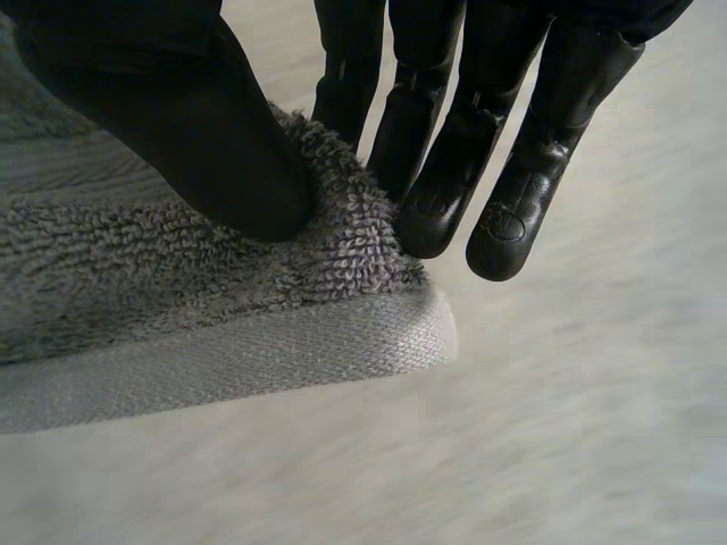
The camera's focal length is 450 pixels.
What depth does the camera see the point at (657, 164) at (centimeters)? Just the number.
72.6
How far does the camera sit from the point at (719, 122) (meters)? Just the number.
0.762
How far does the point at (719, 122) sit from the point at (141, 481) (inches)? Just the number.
40.6
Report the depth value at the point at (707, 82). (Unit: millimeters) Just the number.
762
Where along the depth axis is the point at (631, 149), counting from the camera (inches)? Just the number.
28.1
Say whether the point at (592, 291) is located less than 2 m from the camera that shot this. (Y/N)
Y
